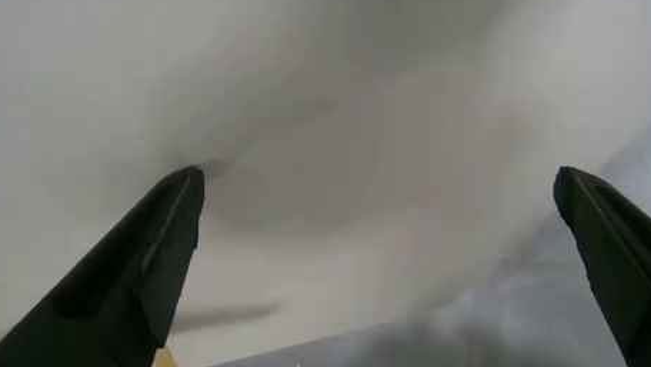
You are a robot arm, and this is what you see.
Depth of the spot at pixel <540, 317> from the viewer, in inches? 25.5
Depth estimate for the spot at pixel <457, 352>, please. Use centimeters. 70.0
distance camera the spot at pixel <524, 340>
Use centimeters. 65.4
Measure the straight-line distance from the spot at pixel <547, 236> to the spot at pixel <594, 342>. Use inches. 6.0
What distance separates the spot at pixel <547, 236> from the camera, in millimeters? 667
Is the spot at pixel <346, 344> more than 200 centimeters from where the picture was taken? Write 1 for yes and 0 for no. 0
